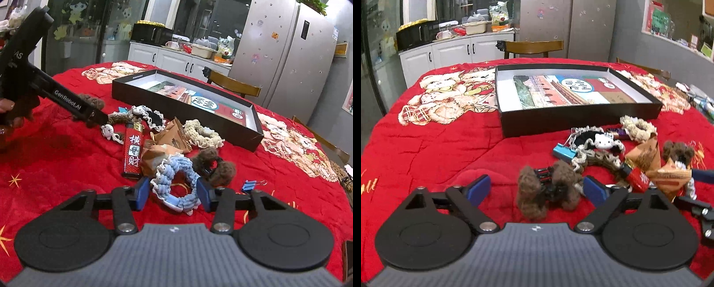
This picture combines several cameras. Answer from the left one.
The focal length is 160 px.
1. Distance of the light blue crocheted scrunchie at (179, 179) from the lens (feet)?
0.6 ft
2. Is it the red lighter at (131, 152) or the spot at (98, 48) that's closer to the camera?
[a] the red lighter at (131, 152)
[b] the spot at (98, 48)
[a] the red lighter at (131, 152)
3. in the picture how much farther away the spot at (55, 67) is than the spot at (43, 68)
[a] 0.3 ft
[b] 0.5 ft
[b] 0.5 ft
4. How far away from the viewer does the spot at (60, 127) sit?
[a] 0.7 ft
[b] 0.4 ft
[a] 0.7 ft
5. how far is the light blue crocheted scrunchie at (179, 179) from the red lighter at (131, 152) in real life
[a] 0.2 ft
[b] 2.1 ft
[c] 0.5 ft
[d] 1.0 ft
[a] 0.2 ft
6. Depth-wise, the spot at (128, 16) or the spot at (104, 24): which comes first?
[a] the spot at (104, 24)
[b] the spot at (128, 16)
[a] the spot at (104, 24)
